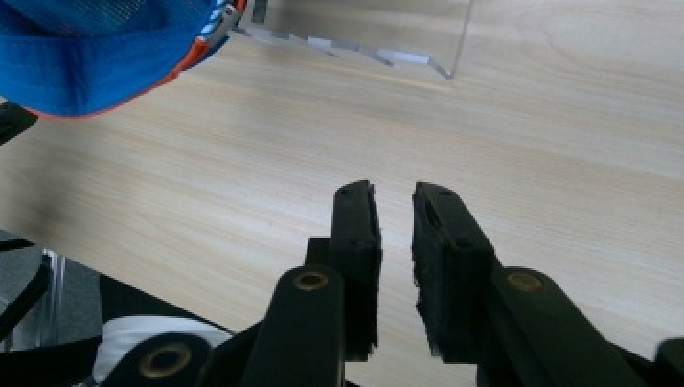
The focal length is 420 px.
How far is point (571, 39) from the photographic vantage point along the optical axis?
0.727 feet

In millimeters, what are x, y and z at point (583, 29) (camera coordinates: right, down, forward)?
(131, -89, 219)

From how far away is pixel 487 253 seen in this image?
71 mm

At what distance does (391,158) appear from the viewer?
270 mm

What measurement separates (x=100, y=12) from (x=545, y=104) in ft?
0.735

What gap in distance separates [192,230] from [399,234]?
6.81 inches

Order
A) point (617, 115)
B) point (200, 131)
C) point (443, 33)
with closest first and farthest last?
point (617, 115), point (443, 33), point (200, 131)

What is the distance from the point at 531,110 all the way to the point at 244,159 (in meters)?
0.200

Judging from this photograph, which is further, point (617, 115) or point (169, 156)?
point (169, 156)

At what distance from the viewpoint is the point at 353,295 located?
0.252ft

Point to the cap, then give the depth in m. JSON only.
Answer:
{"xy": [94, 25], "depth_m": 0.177}

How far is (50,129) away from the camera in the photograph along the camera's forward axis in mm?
393

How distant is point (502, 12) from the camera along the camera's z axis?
0.766 feet

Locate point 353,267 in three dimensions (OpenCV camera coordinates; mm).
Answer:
(2, 13, 76)

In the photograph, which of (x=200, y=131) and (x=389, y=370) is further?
(x=200, y=131)

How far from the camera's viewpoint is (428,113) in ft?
0.844

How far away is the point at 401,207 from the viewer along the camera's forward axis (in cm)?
27.1

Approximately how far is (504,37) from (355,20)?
0.093m
